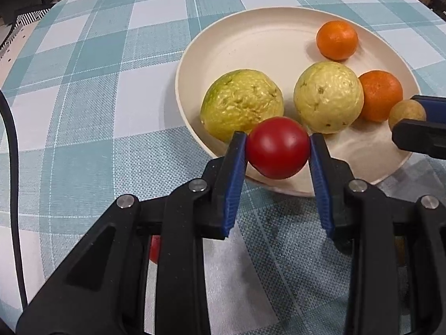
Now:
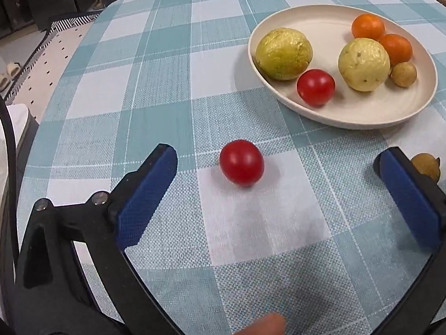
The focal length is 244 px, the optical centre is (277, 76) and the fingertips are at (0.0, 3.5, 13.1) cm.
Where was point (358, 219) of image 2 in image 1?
[311, 302]
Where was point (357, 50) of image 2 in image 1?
[319, 83]
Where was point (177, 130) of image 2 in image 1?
[97, 181]
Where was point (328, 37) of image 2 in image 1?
[288, 48]
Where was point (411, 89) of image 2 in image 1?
[386, 127]
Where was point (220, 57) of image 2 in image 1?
[151, 78]
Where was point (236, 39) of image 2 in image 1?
[173, 53]
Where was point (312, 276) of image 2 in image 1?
out of view
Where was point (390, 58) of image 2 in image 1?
[364, 93]
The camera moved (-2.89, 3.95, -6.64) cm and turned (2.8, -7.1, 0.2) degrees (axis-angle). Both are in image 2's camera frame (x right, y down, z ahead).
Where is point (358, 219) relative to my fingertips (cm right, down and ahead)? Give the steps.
In image 1: (311, 302)
Lens distortion: too large to triangulate
Depth ≈ 16.2 cm
Right of the camera ≈ 6.4 cm
Down from the camera ≈ 11.4 cm
From the fingertips = (right, down, depth) - fingertips = (6.4, 11.4, 16.2) - (0.0, 3.5, 13.1) = (6.4, 7.9, 3.1) cm
Between the fingers? no
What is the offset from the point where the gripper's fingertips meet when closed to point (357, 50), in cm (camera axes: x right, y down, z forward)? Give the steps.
In image 1: (319, 83)
Lens distortion: small
Without the rotation = (319, 83) rotated by (-2.8, 7.1, -0.2) degrees = (351, 95)
Shift in y = 95 - 50 = 45 px
Pixels from centre = 95 - 76 = 19 px
Depth = (focal length × move down - pixels from centre × move ahead) / shift = (244 × 3.95 - 19 × (-6.64)) / 45 = (963.8 - (-126.16)) / 45 = 1089.96 / 45 = 24.2 cm
Right of the camera ≈ 8.2 cm
Down from the camera ≈ -2.6 cm
From the fingertips = (right, down, depth) - fingertips = (8.2, -2.6, 24.2) - (0.0, 3.5, 13.1) = (8.2, -6.1, 11.1) cm
Between the fingers? no
